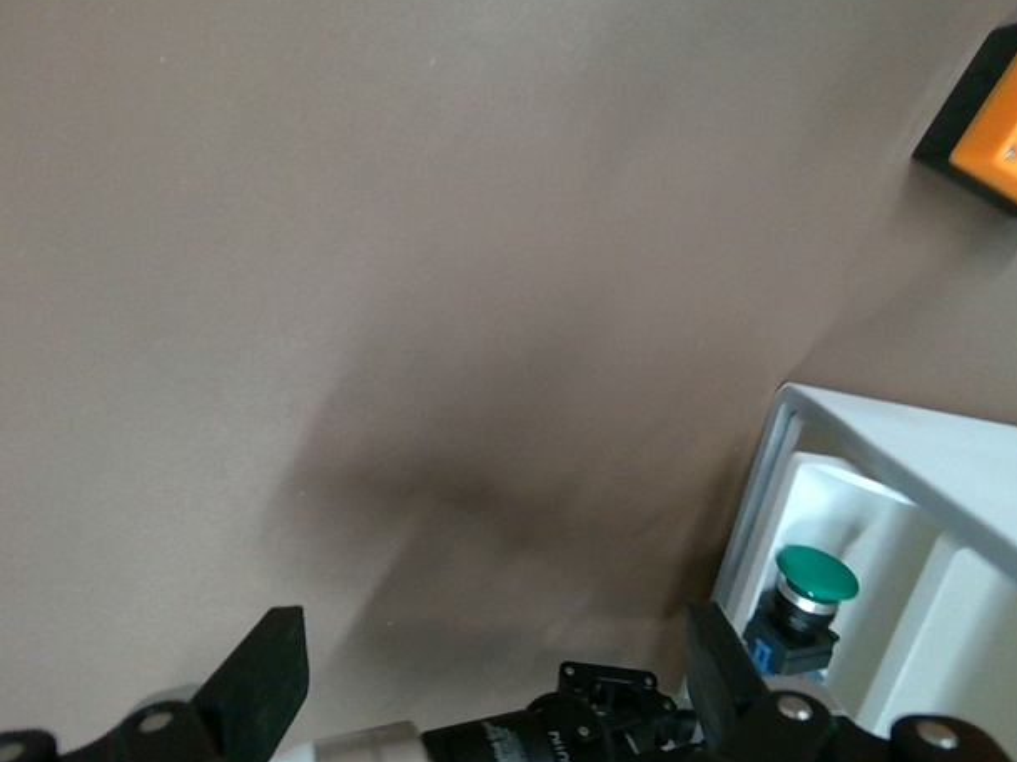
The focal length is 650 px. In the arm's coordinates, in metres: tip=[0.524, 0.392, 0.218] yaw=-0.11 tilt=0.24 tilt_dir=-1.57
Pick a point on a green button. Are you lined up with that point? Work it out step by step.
Green button: pixel (814, 570)
Going straight down, the gripper lands at: (504, 351)
Offset right in the picture ~ 0.176 m
Offset up in the picture ~ -0.120 m
Picture right, in the arm's axes = (cos(yaw), sin(yaw)) = (cos(-0.11), sin(-0.11)) = (0.994, -0.110)
Picture up, in the arm's axes = (-sin(yaw), cos(yaw)) = (0.110, 0.994)
Move = offset right * picture right + offset up * picture up = 0.176 * (0.994, -0.110) + (-0.120) * (0.110, 0.994) = (0.162, -0.139) m
Target = tip + move = (0.524, 0.392) + (0.162, -0.139) = (0.686, 0.253) m
Length of the move = sqrt(0.162**2 + (-0.139)**2) = 0.213 m
Lined up (within 0.02 m)? 0.213 >= 0.02, so no
